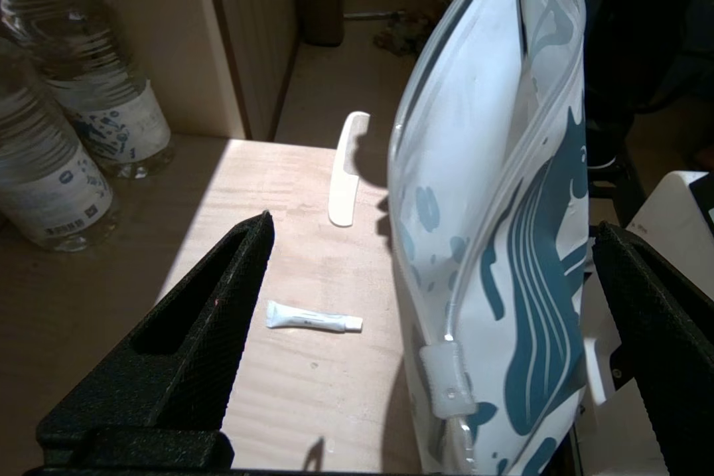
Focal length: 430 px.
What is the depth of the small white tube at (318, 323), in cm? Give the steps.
Real span: about 7.1 cm
Endpoints: (266, 313), (359, 331)
Span in the image = sqrt((359 - 266)^2 + (331 - 313)^2) = 95 px
Depth = focal length * real span / span in the image = 430 * 7.1 / 95 = 32.1 cm
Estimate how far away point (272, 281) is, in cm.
34.9
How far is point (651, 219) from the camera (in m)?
0.300
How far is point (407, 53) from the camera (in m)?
1.970
